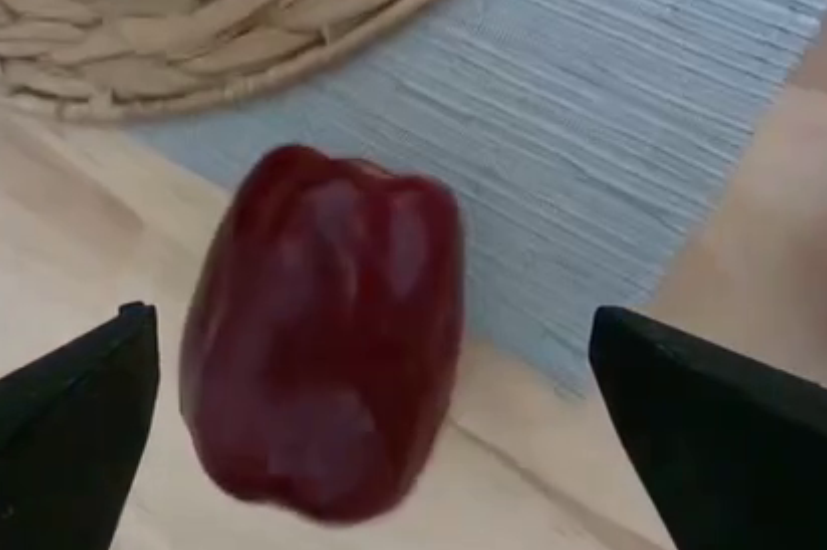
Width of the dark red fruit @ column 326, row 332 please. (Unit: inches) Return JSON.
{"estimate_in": 2.4}
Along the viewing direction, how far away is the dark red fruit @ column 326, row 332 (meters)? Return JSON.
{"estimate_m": 0.134}
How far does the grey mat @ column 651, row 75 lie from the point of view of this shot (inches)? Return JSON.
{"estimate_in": 6.5}
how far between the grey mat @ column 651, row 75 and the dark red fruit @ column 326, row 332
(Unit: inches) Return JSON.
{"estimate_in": 4.2}
